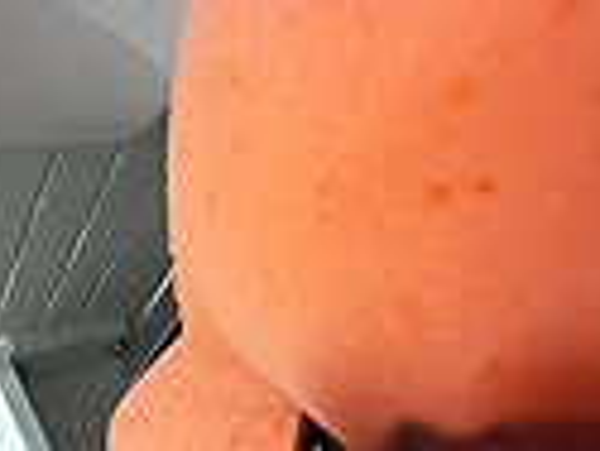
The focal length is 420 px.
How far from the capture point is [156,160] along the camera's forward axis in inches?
23.87

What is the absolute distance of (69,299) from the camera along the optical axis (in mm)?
719

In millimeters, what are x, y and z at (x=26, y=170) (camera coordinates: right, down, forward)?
(-327, -66, 483)

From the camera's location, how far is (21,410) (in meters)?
0.663

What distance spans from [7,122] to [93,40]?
85mm

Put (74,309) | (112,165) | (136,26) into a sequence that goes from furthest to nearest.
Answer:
(74,309)
(112,165)
(136,26)

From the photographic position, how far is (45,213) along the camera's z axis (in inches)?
21.58

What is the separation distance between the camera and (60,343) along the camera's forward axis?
0.753m

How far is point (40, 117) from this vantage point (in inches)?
10.96

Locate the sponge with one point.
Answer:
(424, 208)

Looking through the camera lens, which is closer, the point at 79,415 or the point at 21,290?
the point at 21,290

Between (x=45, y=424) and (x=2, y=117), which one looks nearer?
(x=2, y=117)

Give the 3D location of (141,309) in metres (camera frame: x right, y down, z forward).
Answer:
(-0.348, 0.185, 0.900)

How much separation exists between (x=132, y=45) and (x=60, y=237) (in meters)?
0.430

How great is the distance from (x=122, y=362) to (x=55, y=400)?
6.78 inches

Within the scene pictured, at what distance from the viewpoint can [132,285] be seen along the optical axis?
31.72 inches

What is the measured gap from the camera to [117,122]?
1.017 feet
